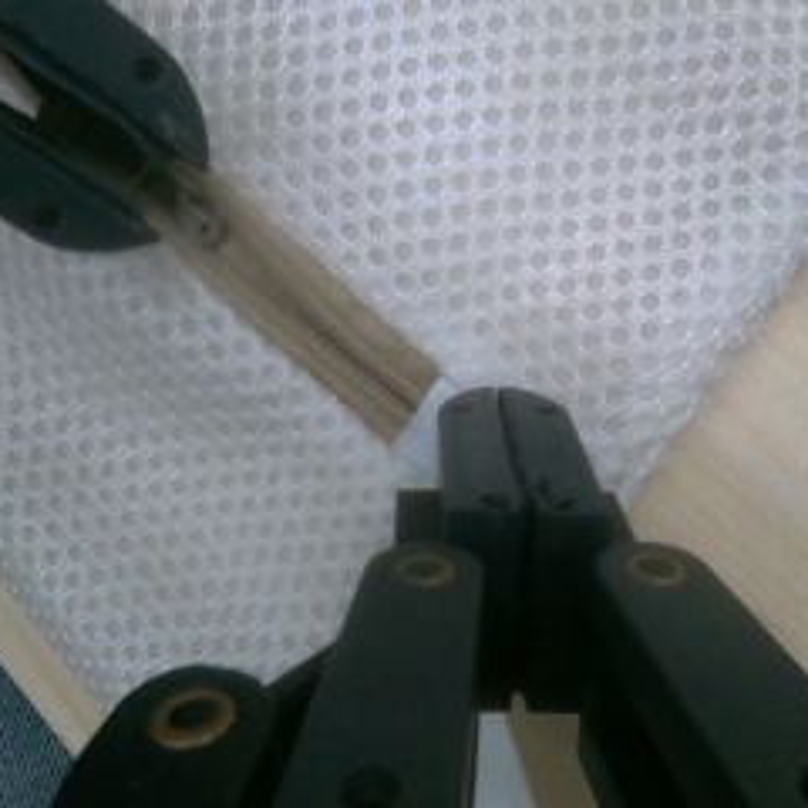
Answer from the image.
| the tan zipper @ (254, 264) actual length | 4.9 cm |
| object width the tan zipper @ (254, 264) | 1.3 cm |
